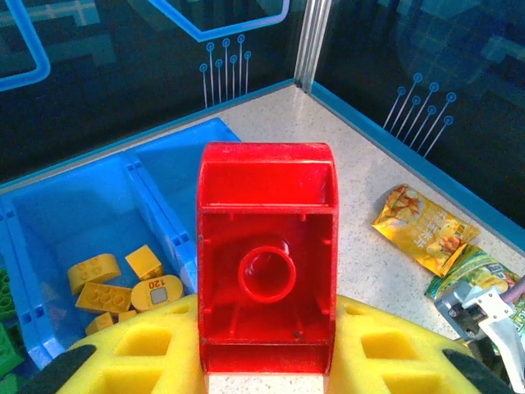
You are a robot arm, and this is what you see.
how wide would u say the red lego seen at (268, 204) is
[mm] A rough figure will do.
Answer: 32
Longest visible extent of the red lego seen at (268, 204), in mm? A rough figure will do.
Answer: 57
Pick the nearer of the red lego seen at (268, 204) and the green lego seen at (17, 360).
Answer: red lego
